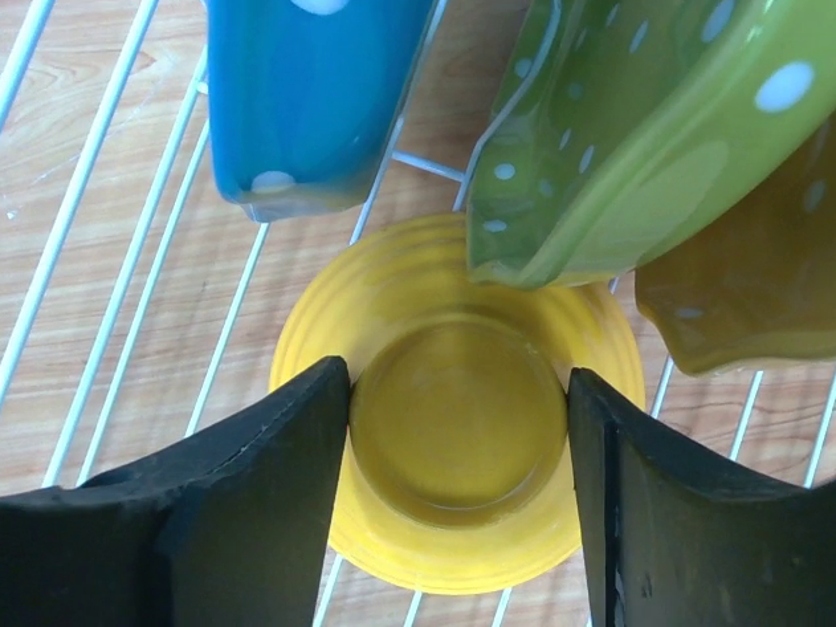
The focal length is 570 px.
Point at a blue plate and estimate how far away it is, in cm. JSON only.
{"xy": [312, 49], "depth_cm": 7.2}
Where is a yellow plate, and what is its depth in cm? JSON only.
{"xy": [456, 521], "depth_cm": 14.1}
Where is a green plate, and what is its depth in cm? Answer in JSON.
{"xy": [690, 80], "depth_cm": 6.4}
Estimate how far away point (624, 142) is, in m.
0.07
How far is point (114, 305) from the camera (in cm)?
21.4
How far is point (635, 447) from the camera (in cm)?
8.9
